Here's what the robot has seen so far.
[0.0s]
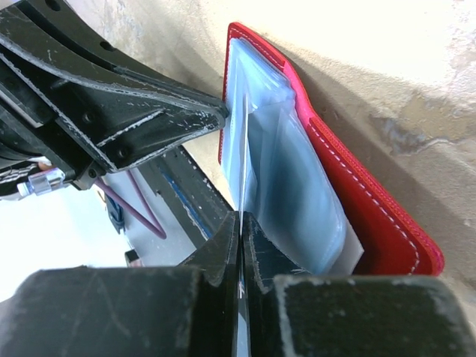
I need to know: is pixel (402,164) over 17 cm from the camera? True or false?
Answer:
False.
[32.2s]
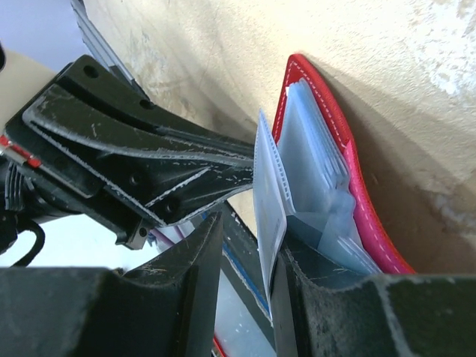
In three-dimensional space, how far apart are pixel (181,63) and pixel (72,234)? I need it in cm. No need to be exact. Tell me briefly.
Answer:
Close to 269 cm.
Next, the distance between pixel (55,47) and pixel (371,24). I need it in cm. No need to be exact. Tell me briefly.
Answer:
Best guess: 61 cm.
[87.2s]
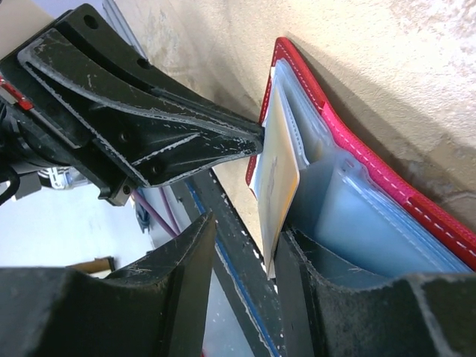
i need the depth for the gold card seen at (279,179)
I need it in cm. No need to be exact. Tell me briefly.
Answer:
13 cm, roughly.
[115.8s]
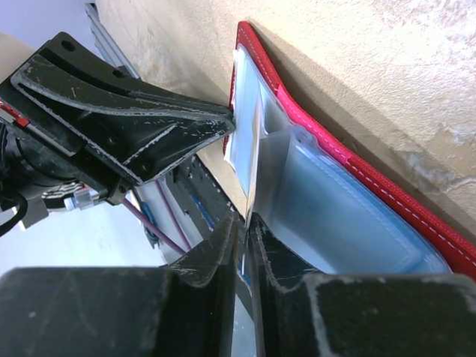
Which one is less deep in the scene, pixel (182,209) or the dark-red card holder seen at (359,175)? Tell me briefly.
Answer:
The nearer one is the dark-red card holder seen at (359,175).
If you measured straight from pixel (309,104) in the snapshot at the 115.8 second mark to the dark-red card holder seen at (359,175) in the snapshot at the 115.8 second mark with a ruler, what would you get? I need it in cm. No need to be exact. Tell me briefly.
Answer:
Around 4 cm, point to point.
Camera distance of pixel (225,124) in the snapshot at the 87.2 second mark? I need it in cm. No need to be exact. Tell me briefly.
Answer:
16 cm from the camera.
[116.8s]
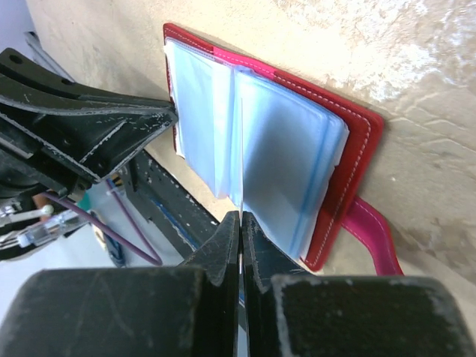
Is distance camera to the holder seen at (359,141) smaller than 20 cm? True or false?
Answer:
True.
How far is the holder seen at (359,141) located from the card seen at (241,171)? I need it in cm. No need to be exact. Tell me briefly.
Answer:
Best guess: 8 cm.
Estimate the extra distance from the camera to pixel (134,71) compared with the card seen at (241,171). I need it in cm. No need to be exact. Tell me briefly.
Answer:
8 cm more distance.
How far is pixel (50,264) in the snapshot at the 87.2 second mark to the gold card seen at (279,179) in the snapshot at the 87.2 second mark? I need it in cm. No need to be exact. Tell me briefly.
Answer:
Around 272 cm.
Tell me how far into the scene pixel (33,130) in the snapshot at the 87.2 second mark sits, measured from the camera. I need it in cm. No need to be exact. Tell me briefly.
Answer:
Somewhere near 16 cm.
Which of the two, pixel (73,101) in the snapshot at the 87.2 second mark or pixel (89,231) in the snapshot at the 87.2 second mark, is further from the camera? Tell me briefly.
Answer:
Farther: pixel (89,231) in the snapshot at the 87.2 second mark
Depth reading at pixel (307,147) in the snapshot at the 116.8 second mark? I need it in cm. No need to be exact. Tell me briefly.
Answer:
Close to 13 cm.
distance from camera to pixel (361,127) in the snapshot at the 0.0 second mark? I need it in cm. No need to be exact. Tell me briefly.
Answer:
Close to 12 cm.
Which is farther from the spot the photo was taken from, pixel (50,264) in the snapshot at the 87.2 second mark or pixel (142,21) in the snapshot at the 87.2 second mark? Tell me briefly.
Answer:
Farther: pixel (50,264) in the snapshot at the 87.2 second mark
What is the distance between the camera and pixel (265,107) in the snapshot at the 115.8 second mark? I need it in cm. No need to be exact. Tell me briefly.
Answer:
Around 14 cm.
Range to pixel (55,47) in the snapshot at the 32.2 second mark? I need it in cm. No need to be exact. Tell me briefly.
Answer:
It's about 54 cm away.
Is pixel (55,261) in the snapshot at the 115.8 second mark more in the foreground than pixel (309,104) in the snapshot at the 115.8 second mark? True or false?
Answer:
False.
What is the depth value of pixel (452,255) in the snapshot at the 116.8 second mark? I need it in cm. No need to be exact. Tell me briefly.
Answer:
I'd say 11 cm.
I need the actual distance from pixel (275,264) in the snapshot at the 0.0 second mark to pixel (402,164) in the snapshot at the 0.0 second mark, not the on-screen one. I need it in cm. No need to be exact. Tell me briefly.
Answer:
About 7 cm.
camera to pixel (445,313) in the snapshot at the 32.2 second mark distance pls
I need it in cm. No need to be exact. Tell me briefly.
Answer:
3 cm, roughly.
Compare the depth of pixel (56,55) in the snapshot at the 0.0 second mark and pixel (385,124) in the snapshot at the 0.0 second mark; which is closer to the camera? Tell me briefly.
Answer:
It's pixel (385,124) in the snapshot at the 0.0 second mark.
